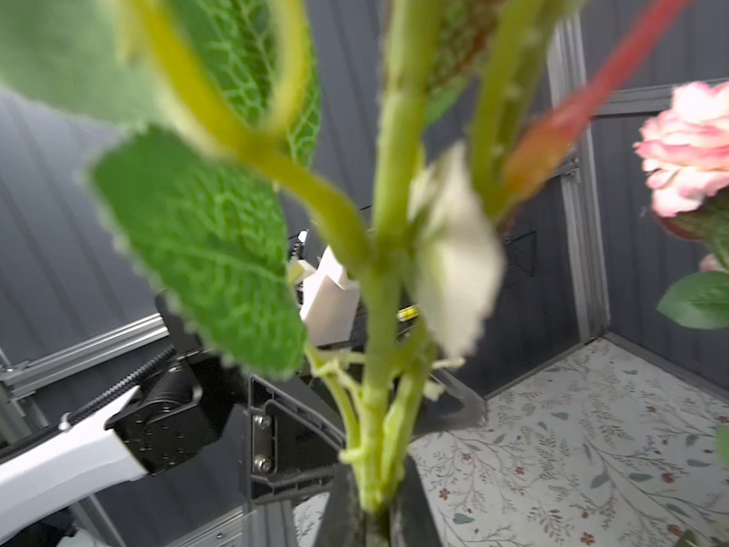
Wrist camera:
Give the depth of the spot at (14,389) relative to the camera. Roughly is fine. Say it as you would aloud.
Sixty centimetres
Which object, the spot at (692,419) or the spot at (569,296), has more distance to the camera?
The spot at (569,296)
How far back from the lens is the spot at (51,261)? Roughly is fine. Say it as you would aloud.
Fifty-eight centimetres
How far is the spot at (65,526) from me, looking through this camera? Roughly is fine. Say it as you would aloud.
Forty-three centimetres
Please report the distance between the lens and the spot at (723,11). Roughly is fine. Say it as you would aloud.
Forty-nine centimetres
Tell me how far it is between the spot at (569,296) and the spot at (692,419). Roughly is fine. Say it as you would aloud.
Thirty-two centimetres
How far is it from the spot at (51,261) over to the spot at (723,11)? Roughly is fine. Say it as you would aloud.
Ninety-six centimetres
